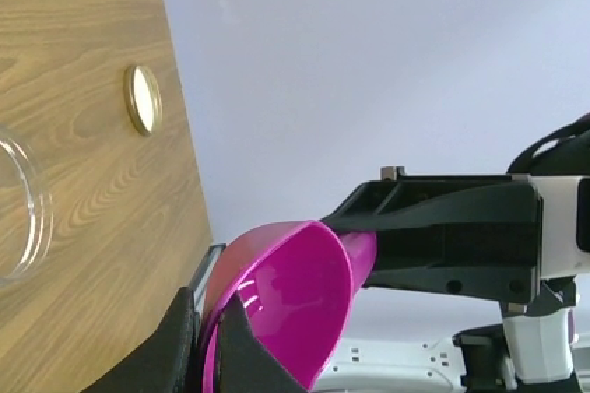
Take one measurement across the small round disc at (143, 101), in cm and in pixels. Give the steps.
Actual size ≈ 8.2 cm
Edge pixels: (137, 64), (149, 134)
Size in pixels = sqrt((149 - 137)^2 + (134 - 64)^2) = 71 px
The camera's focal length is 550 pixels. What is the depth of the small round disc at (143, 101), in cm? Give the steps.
Distance from the camera = focal length * actual size / size in pixels = 550 * 8.2 / 71 = 63.5 cm
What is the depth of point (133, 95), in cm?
61.8
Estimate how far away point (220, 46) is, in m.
0.82
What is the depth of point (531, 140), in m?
0.81
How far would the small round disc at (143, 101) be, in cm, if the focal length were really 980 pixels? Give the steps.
Distance from the camera = focal length * actual size / size in pixels = 980 * 8.2 / 71 = 113.2 cm
